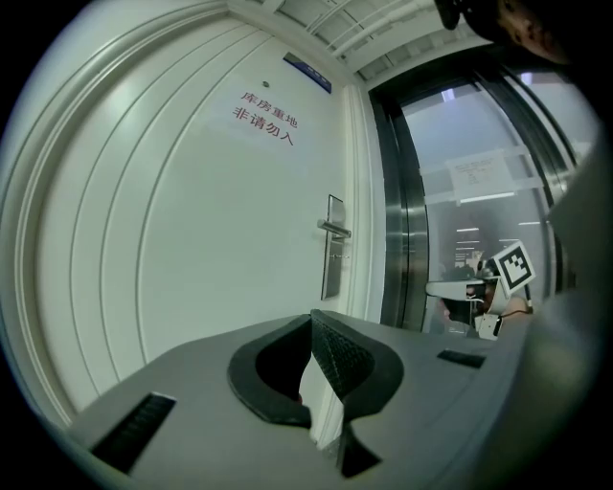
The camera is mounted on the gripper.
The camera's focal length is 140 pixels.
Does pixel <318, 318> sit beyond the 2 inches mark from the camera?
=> Yes.
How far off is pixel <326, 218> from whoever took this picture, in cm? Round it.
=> I'd estimate 44 centimetres.
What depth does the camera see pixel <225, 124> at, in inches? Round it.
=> Maybe 10 inches.
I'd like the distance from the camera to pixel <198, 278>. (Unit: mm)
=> It's about 226 millimetres away.
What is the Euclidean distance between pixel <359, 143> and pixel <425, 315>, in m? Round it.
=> It's about 0.89 metres.
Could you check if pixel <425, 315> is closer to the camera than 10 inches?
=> No.
